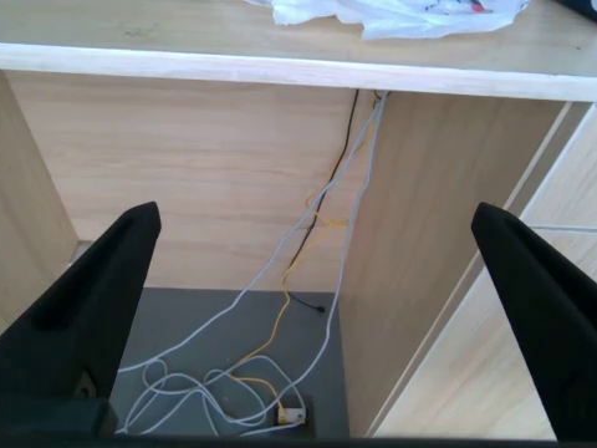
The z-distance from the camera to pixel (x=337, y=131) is 885 mm.
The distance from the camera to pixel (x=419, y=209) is 607 mm.
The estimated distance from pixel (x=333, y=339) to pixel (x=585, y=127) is 961 mm.
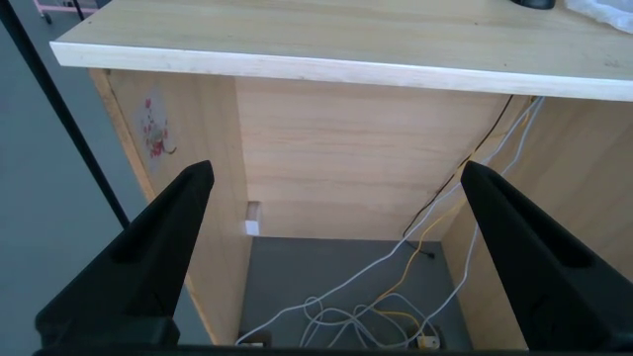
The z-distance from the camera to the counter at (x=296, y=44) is 221 mm.
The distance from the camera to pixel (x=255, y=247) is 1214 mm.
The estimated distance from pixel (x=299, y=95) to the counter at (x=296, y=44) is 616 mm.
